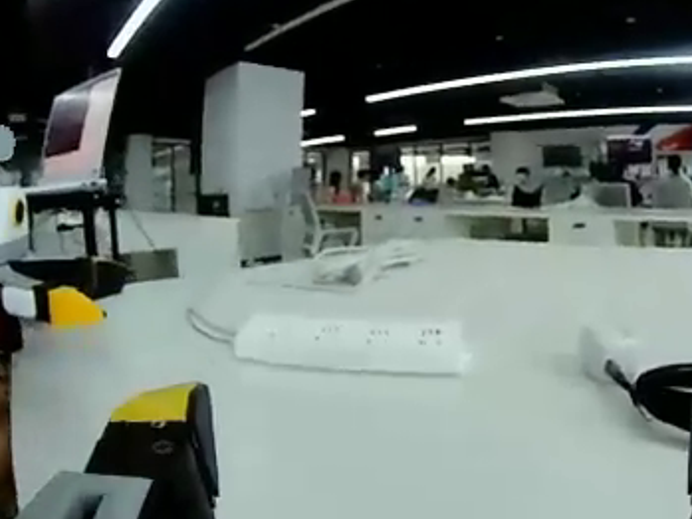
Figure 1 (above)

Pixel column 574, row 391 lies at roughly 0.27 m from the camera.
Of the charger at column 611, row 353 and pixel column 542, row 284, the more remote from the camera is pixel column 542, row 284.
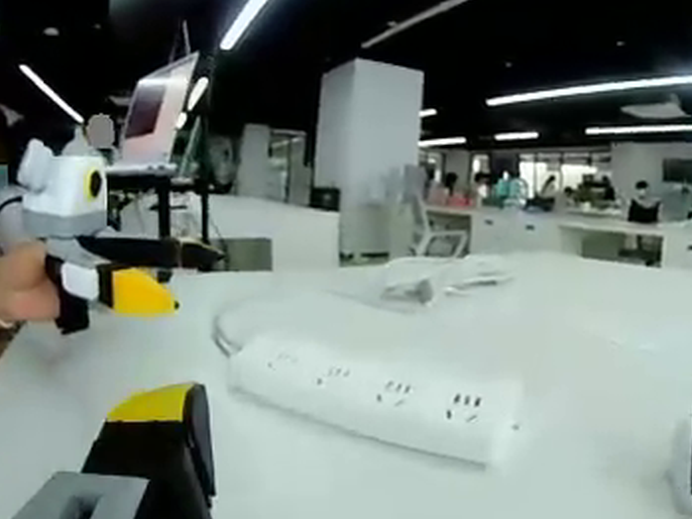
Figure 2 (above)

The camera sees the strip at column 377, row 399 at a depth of 0.26 m.
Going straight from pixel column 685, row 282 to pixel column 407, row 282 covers 0.57 m.
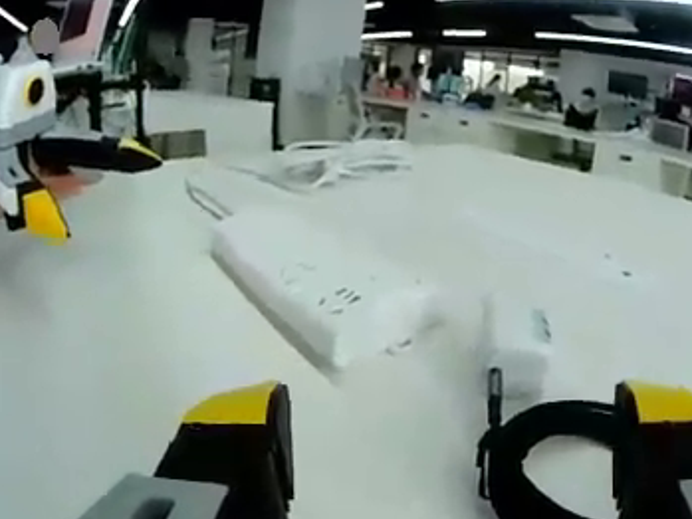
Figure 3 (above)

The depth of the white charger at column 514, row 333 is 0.19 m.
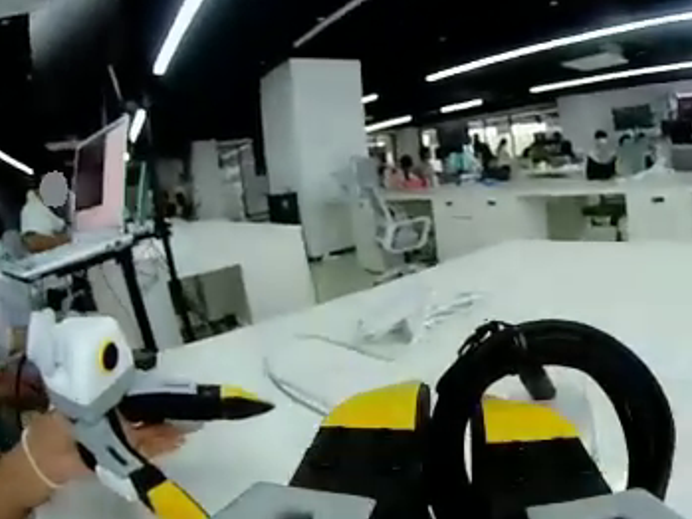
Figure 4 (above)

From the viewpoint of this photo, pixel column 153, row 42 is 3.70 m away.
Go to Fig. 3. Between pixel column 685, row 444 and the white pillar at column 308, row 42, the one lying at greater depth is the white pillar at column 308, row 42.
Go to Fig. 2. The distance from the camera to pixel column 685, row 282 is 0.63 m.
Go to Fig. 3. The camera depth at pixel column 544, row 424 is 0.16 m.
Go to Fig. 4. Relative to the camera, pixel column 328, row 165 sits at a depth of 4.44 m.
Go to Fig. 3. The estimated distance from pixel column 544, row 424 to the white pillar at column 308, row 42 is 4.52 m.
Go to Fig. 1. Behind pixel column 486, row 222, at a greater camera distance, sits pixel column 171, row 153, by 2.33 m.
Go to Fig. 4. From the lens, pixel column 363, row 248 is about 3.94 m away.
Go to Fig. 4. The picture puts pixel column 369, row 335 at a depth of 0.61 m.
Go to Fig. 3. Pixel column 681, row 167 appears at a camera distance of 1.72 m.
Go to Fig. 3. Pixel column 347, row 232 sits 0.43 m from the camera.
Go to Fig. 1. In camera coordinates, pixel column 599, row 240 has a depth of 2.09 m.
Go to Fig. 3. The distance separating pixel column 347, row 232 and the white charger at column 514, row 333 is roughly 0.25 m.
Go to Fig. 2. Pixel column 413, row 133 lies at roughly 4.55 m from the camera.
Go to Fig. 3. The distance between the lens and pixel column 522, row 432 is 0.16 m.
